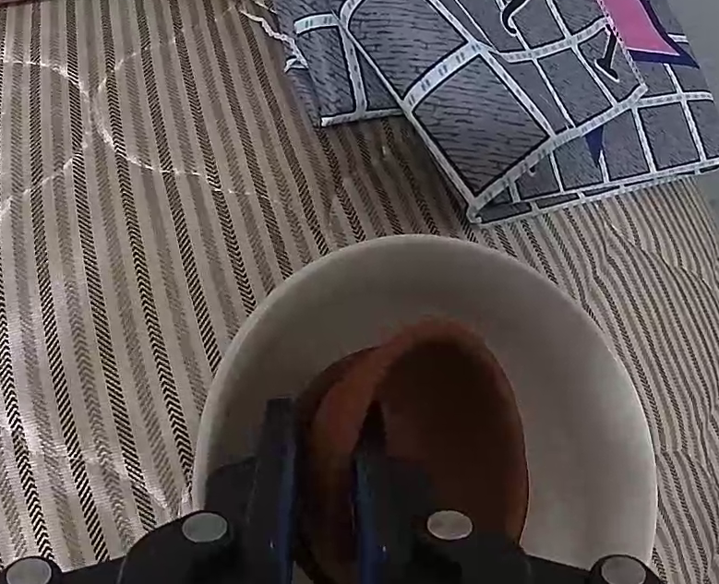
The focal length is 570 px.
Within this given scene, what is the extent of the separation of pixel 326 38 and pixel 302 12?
0.050 ft

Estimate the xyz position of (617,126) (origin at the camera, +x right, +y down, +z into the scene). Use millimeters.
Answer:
(143, -89, 280)

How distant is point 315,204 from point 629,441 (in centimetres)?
13.5

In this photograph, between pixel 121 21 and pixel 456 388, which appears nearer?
pixel 456 388

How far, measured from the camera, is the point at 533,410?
6.28 inches

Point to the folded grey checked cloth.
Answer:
[497, 29]

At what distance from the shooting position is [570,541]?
0.14 meters

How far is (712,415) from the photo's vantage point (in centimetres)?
24.8

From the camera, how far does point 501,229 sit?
235mm

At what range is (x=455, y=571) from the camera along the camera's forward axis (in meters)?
0.07

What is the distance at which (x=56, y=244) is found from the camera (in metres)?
0.17

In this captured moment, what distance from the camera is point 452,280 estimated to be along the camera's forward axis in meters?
0.15

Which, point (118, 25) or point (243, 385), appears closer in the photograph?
point (243, 385)

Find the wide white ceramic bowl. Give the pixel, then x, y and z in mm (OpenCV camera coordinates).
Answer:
[589,362], at (66, 20, 153)

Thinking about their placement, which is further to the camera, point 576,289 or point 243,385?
point 576,289

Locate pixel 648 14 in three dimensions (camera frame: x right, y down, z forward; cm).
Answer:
(18.2, -16.9, 28.8)

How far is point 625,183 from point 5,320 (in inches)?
11.62

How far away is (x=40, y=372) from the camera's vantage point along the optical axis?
5.80 inches

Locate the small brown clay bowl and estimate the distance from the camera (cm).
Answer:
[455,426], 13.8 cm

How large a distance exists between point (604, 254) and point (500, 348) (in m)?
0.13
